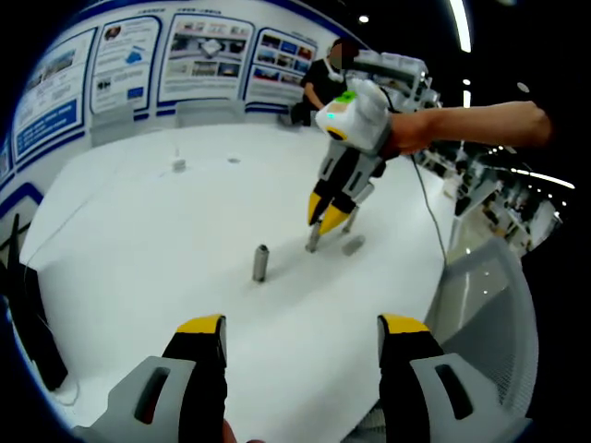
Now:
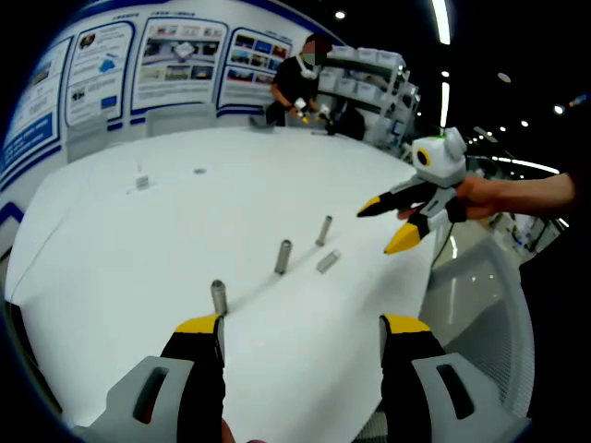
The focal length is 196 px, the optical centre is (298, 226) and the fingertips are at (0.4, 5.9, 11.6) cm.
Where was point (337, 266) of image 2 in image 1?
[361, 251]
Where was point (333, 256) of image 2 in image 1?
[358, 241]
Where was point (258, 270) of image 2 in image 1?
[289, 247]
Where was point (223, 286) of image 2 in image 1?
[267, 251]
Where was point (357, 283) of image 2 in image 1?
[379, 267]
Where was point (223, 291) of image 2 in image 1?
[266, 255]
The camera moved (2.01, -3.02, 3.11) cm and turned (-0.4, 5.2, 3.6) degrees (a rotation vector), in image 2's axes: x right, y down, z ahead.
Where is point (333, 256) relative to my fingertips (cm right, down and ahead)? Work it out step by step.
Match in image 1: (358, 241)
Lens distortion: small
Corrected for the turn = (358, 241) rotated by (0.4, -5.2, -3.6) degrees = (340, 236)
Parallax in y = 236 − 256 = -20 px
Pixels from centre = 236 − 226 = 10 px
Depth = (focal length × move down − pixels from centre × move ahead) ÷ parallax = (196 × (-3.02) − 10 × 3.11) ÷ (-20) = (-591.92 − 31.1) ÷ (-20) = -623.02 ÷ (-20) = 31.2 cm
Right of the camera ≈ 5.7 cm
Down from the camera ≈ 4.9 cm
Offset = (right, down, depth) − fingertips = (5.7, 4.9, 31.2) − (0.4, 5.9, 11.6) = (5.3, -1.0, 19.6) cm
Between the fingers? no
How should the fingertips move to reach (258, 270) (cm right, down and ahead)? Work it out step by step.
Match in image 1: (289, 247)
Lens distortion: too large to triangulate
Depth by eye ≈ 27.1 cm
Right of the camera ≈ -5.8 cm
Down from the camera ≈ 6.4 cm
Offset = (right, down, depth) − fingertips = (-5.8, 6.4, 27.1) − (0.4, 5.9, 11.6) = (-6.2, 0.5, 15.5) cm
Between the fingers? no
